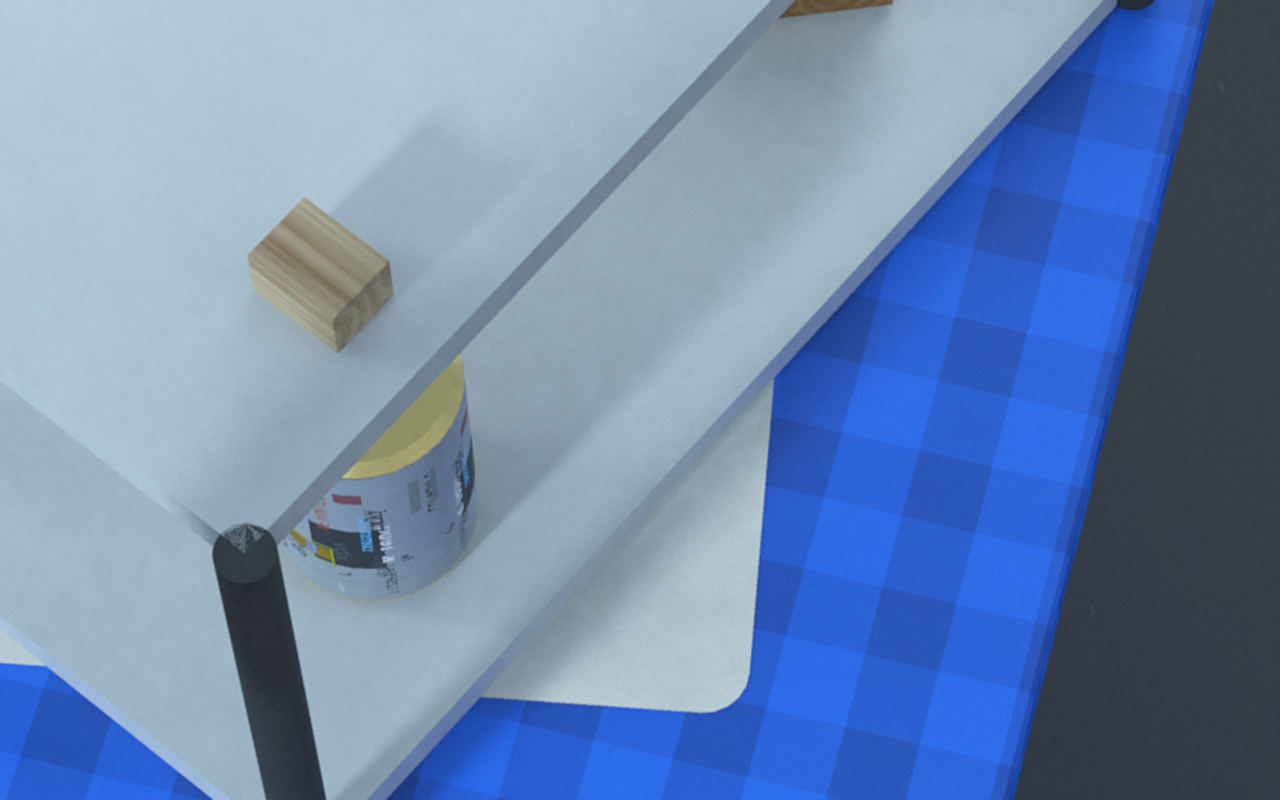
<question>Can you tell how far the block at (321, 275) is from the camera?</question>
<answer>1.66 metres</answer>
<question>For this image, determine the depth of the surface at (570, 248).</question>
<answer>1.99 metres</answer>
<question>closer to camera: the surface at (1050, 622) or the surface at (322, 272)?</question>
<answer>the surface at (322, 272)</answer>
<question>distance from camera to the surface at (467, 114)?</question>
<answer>1.71 metres</answer>
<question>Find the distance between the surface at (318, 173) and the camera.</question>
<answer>1.71 metres</answer>
